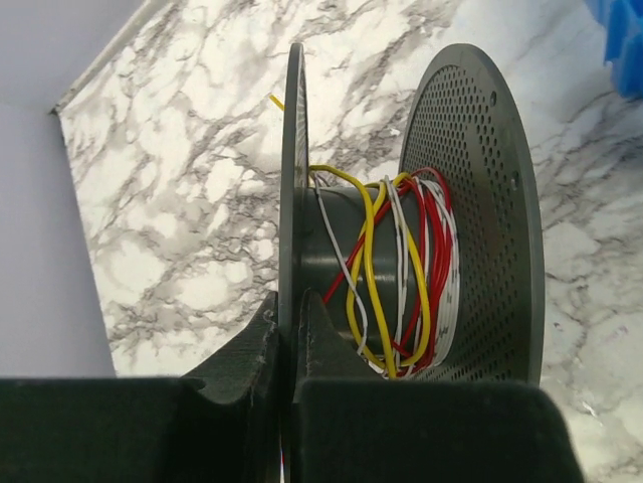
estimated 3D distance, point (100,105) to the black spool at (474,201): 59.9 centimetres
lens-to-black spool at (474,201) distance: 15.5 centimetres
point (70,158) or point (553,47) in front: point (553,47)
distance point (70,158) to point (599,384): 69.0 centimetres
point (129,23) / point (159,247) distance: 30.5 centimetres
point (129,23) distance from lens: 57.4 centimetres
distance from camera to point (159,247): 52.7 centimetres
